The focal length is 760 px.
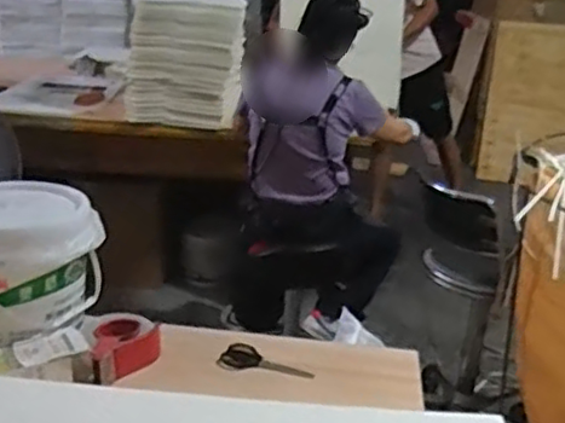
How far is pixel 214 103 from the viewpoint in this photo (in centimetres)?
275.1

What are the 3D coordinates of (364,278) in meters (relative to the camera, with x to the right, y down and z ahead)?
(0.261, 0.213, 2.408)

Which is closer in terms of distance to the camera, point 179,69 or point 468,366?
point 468,366

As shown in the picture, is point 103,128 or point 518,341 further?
point 103,128

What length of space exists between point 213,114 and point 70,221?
161.2cm

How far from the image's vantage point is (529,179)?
1.812 m

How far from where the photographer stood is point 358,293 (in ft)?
7.975

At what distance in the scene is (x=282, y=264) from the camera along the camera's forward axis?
2.342m

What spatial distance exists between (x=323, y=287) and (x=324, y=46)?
75.0 cm

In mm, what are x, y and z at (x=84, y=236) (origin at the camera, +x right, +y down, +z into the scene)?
(-329, 41, 1254)

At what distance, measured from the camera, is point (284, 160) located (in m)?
2.309

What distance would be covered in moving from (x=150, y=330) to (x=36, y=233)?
27.0cm

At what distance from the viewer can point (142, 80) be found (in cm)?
262.1

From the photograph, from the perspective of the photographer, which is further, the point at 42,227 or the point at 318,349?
the point at 318,349

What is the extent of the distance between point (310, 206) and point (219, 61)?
2.168 ft

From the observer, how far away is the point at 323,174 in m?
2.323

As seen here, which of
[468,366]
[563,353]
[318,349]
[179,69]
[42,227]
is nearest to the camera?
[42,227]

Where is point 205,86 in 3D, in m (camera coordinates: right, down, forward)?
(-0.275, -0.444, 2.692)

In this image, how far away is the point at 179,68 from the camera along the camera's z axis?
2.609 meters

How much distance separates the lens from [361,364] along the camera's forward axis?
1319 millimetres

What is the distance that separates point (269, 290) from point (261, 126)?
1.794ft

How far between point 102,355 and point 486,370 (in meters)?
1.706

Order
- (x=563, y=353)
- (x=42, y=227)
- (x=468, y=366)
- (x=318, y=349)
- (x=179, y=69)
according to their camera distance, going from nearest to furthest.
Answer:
1. (x=42, y=227)
2. (x=318, y=349)
3. (x=563, y=353)
4. (x=468, y=366)
5. (x=179, y=69)
